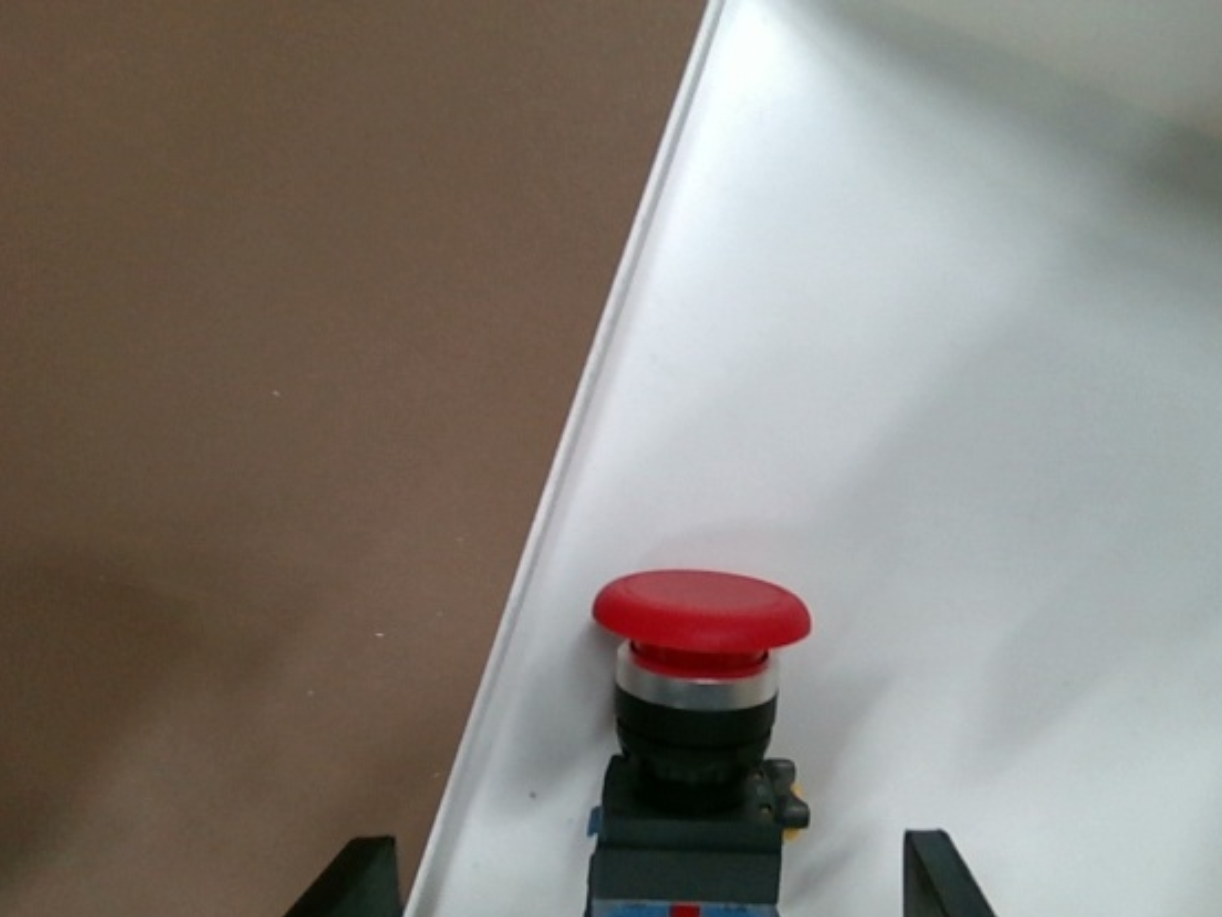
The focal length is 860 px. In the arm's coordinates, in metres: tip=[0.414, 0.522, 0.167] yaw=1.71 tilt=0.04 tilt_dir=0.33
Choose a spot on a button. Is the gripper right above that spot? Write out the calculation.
Button: at (691, 776)
Going straight down, the gripper lands at: (650, 847)
Error right in the image ~ 0.008 m
Error up in the image ~ 0.018 m
Image right, in the arm's axes = (cos(yaw), sin(yaw)) = (cos(1.71), sin(1.71)) = (-0.139, 0.990)
Image up, in the arm's axes = (-sin(yaw), cos(yaw)) = (-0.990, -0.139)
Move = error right * image right + error up * image up = 0.008 * (-0.139, 0.990) + 0.018 * (-0.990, -0.139) = (-0.019, 0.005) m
New position = tip + move = (0.414, 0.522) + (-0.019, 0.005) = (0.395, 0.527) m
Distance to move = sqrt((-0.019)**2 + 0.005**2) = 0.01965 m
Lined up (within 0.02 m)? 0.01965 < 0.02, so yes
